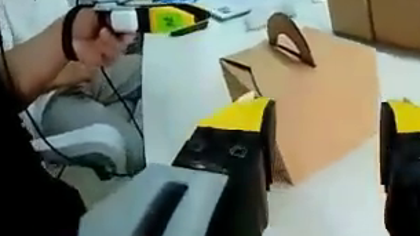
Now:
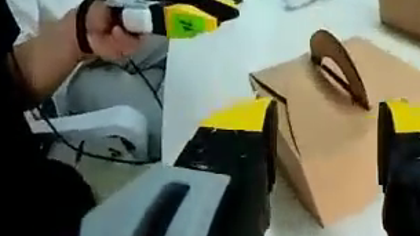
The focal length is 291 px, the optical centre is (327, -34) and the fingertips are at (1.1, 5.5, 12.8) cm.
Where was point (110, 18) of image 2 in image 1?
[97, 23]
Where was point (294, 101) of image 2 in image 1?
[257, 69]
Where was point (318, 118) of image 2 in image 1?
[278, 82]
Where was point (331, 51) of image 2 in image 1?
[284, 28]
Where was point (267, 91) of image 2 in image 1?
[236, 66]
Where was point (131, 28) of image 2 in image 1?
[118, 28]
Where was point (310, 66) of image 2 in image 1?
[269, 47]
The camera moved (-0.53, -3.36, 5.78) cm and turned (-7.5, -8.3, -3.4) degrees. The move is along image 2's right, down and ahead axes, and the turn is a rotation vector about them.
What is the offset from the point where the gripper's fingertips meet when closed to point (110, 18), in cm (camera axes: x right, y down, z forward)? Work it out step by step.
Same point in image 1: (97, 23)
Lens distortion: too large to triangulate
Depth by eye ≈ 23.6 cm
Right of the camera ≈ -22.3 cm
Down from the camera ≈ 5.4 cm
From the fingertips = (right, down, depth) − fingertips = (-22.3, 5.4, 23.6) − (1.1, 5.5, 12.8) = (-23.4, -0.1, 10.8) cm
Between the fingers? no
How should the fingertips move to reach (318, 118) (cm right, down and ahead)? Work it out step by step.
Same point in image 1: (278, 82)
Lens distortion: too large to triangulate
Depth by eye ≈ 14.0 cm
Right of the camera ≈ -0.4 cm
Down from the camera ≈ 8.1 cm
From the fingertips = (right, down, depth) − fingertips = (-0.4, 8.1, 14.0) − (1.1, 5.5, 12.8) = (-1.5, 2.6, 1.2) cm
Between the fingers? no
